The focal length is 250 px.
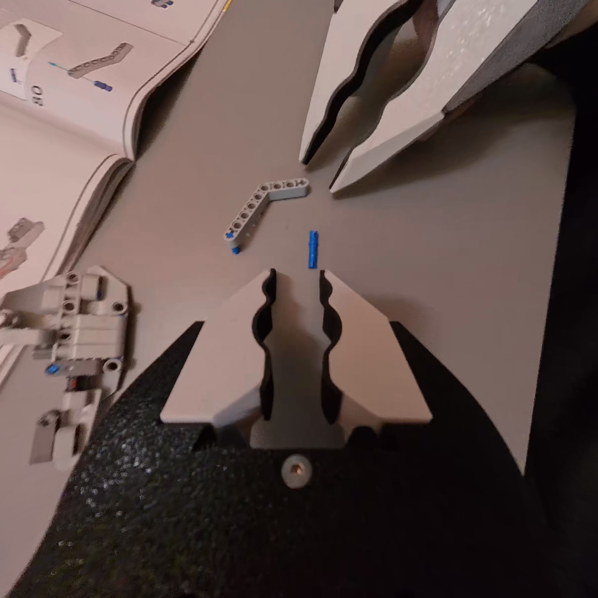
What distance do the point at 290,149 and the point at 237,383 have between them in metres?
0.160

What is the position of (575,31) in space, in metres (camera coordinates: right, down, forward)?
(0.129, -0.125, 0.117)

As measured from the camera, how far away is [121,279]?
5.95 inches

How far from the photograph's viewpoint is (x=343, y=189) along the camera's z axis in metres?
0.168

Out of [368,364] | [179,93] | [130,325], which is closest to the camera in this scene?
[368,364]

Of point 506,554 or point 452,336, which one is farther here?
point 452,336

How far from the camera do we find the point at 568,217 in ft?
0.584

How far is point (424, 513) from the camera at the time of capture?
4.5cm

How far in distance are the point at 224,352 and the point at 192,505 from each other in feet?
0.138

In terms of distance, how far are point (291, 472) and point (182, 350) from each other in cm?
5.1

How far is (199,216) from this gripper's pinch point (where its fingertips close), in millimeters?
74

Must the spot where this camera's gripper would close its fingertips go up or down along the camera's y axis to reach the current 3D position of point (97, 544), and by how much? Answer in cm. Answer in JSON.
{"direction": "down", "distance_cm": 5.5}

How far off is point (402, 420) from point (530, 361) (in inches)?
5.86

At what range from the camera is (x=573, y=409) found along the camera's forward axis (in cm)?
14.0

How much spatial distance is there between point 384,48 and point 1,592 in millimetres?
344

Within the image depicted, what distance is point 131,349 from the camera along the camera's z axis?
145 millimetres

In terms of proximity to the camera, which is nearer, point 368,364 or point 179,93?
point 368,364

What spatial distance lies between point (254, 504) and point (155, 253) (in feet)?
0.493

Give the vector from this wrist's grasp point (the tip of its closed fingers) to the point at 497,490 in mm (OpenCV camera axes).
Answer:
(40, 53, -102)

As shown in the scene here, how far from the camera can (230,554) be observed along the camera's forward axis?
1.57 inches

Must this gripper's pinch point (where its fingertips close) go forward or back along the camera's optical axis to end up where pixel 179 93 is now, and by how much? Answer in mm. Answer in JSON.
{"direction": "forward", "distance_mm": 20}

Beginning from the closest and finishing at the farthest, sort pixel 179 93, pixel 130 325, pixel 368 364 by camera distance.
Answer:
pixel 368 364
pixel 130 325
pixel 179 93

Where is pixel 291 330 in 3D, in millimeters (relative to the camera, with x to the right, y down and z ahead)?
(-5, 19, 152)

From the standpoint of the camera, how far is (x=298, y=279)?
15.7 centimetres

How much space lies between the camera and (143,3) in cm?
18.1

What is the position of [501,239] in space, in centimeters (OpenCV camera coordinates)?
(13.6, -4.0, 16.8)

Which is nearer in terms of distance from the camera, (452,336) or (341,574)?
(341,574)
